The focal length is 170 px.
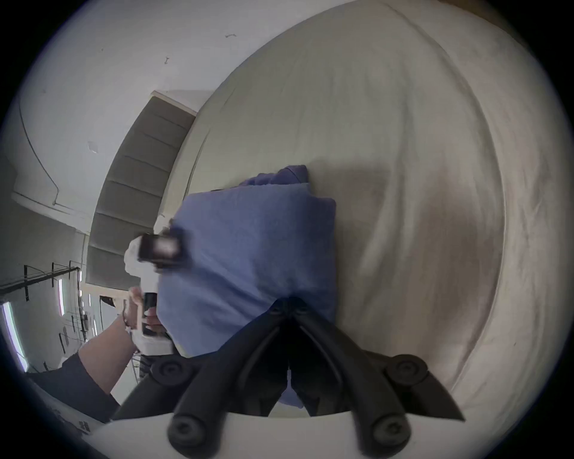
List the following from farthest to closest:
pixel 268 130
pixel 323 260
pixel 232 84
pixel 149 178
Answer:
pixel 149 178 → pixel 232 84 → pixel 268 130 → pixel 323 260

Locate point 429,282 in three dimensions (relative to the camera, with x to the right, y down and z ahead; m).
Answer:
(0.070, 0.026, 0.061)

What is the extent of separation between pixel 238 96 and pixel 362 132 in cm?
37.3

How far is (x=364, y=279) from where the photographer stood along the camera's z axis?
0.276 ft

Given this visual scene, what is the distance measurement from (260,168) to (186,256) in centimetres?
12.4

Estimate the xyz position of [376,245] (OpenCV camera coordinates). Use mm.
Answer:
(49, 8, 84)

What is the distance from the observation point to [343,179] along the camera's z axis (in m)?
0.105

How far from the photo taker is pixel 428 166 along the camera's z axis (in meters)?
0.070

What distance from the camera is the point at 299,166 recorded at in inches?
5.05

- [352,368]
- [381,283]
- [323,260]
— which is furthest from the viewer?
[323,260]

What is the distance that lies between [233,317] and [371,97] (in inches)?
8.56

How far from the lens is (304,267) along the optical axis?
0.104 meters

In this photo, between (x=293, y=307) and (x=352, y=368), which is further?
(x=293, y=307)

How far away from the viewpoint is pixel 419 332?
57 mm

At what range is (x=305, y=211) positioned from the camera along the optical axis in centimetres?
10.9

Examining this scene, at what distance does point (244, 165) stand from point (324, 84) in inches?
5.29

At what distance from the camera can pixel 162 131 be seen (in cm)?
70.1

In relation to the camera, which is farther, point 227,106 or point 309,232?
point 227,106

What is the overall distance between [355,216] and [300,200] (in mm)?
37

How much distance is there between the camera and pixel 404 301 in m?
0.067

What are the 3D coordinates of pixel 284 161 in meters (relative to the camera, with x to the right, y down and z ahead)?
(-0.002, -0.062, 0.146)

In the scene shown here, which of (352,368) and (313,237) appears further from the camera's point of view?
(313,237)

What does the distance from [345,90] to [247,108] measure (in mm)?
198
